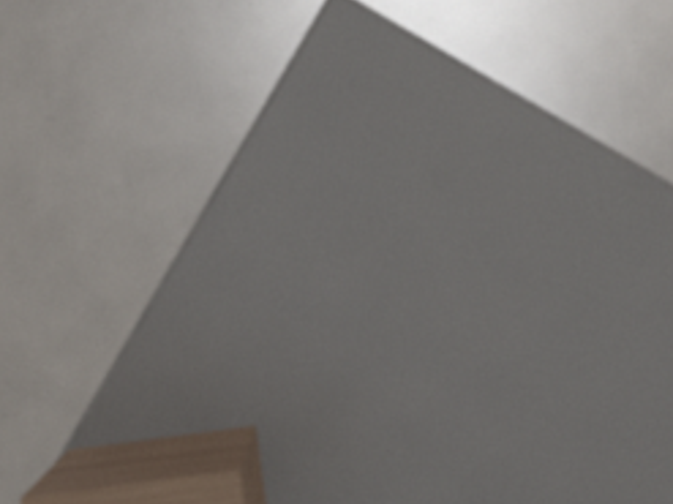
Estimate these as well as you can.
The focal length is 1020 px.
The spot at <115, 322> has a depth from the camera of 1.175 meters.
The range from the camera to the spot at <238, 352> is 0.314 meters.
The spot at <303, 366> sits 0.314 meters from the camera.
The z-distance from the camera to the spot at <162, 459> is 0.292 meters.
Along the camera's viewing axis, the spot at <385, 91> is 0.306 meters out.
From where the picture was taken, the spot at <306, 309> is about 0.313 meters away.
